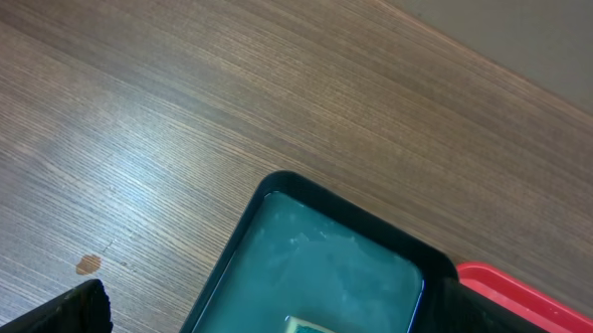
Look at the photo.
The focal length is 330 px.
- to point at the red tray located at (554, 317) how must the gripper move in left right and up down
(in meters) Reply in plain English.
- 0.269 m right and 0.178 m down to line up with the red tray.
- How far should I advance the hand so its fingertips are level with the red tray, in meters? Tell me briefly.
- About 0.149 m along the axis.
